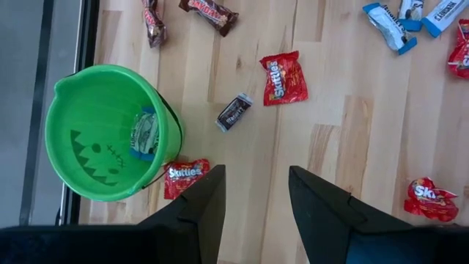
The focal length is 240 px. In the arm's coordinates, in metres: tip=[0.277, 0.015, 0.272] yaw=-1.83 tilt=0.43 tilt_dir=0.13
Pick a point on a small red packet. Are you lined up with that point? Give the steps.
Small red packet: at (286, 91)
Spot straight below the gripper: (273, 154)
Error right in the image ≈ 0.021 m
Error up in the image ≈ 0.099 m
Image right, in the arm's axes = (cos(yaw), sin(yaw)) = (cos(-1.83), sin(-1.83)) = (-0.256, -0.967)
Image up, in the arm's axes = (-sin(yaw), cos(yaw)) = (0.967, -0.256)
Move = error right · image right + error up · image up = 0.021 · (-0.256, -0.967) + 0.099 · (0.967, -0.256) = (0.090, -0.046) m
Target = tip + move = (0.277, 0.015) + (0.090, -0.046) = (0.367, -0.031) m
Distance to move = √(0.090² + (-0.046)²) = 0.101 m
Lined up (within 0.02 m)? 0.101 ≥ 0.02, so no
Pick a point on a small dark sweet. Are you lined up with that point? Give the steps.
Small dark sweet: at (217, 14)
Spot straight below the gripper: (273, 154)
Error right in the image ≈ -0.085 m
Error up in the image ≈ 0.223 m
Image right, in the arm's axes = (cos(yaw), sin(yaw)) = (cos(-1.83), sin(-1.83)) = (-0.256, -0.967)
Image up, in the arm's axes = (-sin(yaw), cos(yaw)) = (0.967, -0.256)
Move = error right · image right + error up · image up = -0.085 · (-0.256, -0.967) + 0.223 · (0.967, -0.256) = (0.237, 0.025) m
Target = tip + move = (0.277, 0.015) + (0.237, 0.025) = (0.514, 0.040) m
Distance to move = √(0.237² + 0.025²) = 0.238 m
Lined up (within 0.02 m)? 0.238 ≥ 0.02, so no
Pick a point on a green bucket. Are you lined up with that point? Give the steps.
Green bucket: at (103, 95)
Spot straight below the gripper: (273, 154)
Error right in the image ≈ -0.239 m
Error up in the image ≈ 0.088 m
Image right, in the arm's axes = (cos(yaw), sin(yaw)) = (cos(-1.83), sin(-1.83)) = (-0.256, -0.967)
Image up, in the arm's axes = (-sin(yaw), cos(yaw)) = (0.967, -0.256)
Move = error right · image right + error up · image up = -0.239 · (-0.256, -0.967) + 0.088 · (0.967, -0.256) = (0.146, 0.209) m
Target = tip + move = (0.277, 0.015) + (0.146, 0.209) = (0.423, 0.224) m
Distance to move = √(0.146² + 0.209²) = 0.255 m
Lined up (within 0.02 m)? 0.255 ≥ 0.02, so no
